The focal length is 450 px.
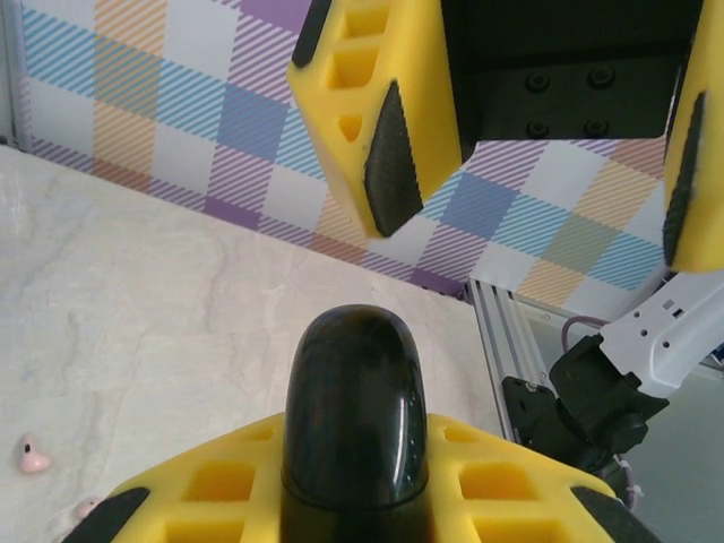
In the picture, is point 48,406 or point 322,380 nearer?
point 322,380

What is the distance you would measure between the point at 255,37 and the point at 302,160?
168mm

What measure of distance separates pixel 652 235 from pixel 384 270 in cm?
41.6

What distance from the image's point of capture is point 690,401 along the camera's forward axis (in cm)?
67.1

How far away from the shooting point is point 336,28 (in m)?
0.089

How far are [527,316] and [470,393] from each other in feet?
0.788

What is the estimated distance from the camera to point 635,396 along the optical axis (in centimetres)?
36.8

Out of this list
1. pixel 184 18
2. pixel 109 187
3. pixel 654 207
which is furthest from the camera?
pixel 654 207

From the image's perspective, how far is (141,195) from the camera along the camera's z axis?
1.983ft

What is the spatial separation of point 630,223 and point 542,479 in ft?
2.380

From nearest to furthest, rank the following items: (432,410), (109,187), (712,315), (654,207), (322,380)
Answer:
1. (322,380)
2. (712,315)
3. (432,410)
4. (109,187)
5. (654,207)

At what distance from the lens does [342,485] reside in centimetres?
5.3

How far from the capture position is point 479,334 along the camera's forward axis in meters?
0.619

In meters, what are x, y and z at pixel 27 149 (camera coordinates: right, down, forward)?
(-0.490, -0.184, 0.657)

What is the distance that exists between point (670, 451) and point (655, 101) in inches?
24.11

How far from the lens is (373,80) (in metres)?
0.080

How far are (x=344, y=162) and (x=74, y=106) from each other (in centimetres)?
71.4

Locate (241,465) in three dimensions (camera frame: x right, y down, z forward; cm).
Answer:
(-1.7, 2.9, 6.7)

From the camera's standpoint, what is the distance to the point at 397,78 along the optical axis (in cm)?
7.9

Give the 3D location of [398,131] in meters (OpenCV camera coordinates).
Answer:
(0.008, -0.026, 0.081)

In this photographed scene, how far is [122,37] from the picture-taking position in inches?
22.61

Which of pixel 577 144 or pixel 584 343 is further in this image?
pixel 577 144

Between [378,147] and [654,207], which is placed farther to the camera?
[654,207]
